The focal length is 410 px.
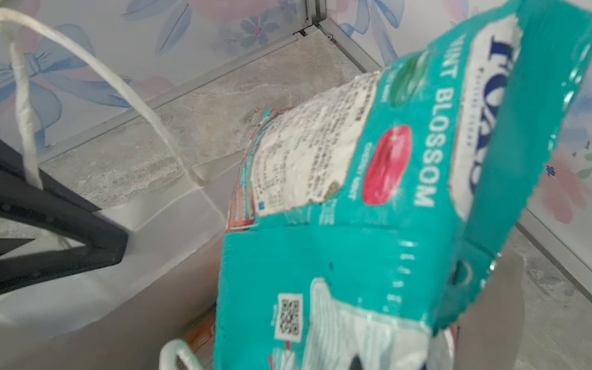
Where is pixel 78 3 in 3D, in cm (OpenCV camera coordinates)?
(-24.7, -20.3, 52.8)

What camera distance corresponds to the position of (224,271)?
149 mm

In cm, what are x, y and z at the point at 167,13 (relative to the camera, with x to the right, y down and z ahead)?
(-16.7, -22.1, 58.8)

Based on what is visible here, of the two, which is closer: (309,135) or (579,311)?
(309,135)

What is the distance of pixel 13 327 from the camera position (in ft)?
0.728

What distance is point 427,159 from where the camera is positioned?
0.077m

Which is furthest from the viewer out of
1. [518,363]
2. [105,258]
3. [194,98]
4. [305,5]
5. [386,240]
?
[305,5]

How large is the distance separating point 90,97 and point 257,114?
0.229m

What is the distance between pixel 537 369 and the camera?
0.374m

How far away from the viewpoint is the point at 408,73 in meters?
0.093

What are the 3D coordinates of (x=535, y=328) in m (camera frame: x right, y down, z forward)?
(0.243, 0.137, 0.390)

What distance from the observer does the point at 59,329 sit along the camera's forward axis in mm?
232

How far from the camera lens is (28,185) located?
0.196 metres

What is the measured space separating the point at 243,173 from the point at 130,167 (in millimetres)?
438

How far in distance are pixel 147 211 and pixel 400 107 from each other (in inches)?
6.21

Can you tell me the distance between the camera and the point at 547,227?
45.1 centimetres

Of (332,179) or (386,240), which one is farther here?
(332,179)

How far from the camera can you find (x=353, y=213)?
9.2cm

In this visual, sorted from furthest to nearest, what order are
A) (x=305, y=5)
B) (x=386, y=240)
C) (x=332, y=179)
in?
(x=305, y=5), (x=332, y=179), (x=386, y=240)

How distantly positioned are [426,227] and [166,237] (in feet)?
0.577

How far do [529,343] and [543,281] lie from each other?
6.5 cm

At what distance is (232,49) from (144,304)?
0.502 metres

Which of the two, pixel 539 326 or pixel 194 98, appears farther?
pixel 194 98
